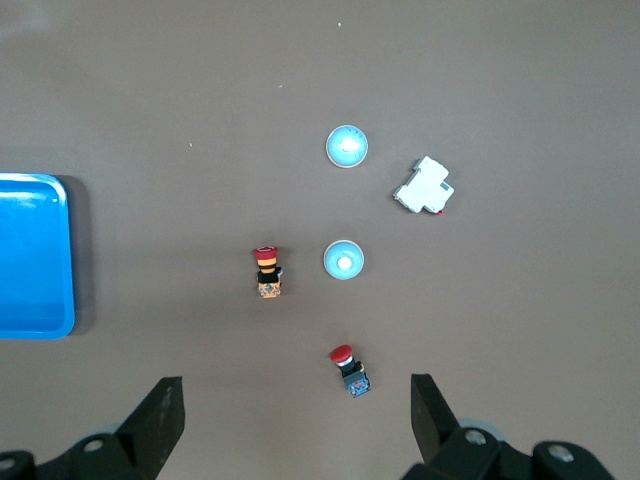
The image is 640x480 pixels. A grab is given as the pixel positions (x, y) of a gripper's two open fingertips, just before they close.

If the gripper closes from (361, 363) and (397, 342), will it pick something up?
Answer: No

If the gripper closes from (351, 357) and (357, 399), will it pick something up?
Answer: No

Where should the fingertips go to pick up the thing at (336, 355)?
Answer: [[336, 374], [367, 360]]

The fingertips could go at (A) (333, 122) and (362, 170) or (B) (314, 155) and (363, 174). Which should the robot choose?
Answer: A

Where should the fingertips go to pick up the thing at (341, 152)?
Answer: [[322, 136], [370, 158]]

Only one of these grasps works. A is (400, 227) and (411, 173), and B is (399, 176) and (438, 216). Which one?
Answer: B

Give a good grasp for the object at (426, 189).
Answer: [[402, 174], [447, 202]]

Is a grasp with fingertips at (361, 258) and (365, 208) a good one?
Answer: No

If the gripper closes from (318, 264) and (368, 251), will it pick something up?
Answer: Yes

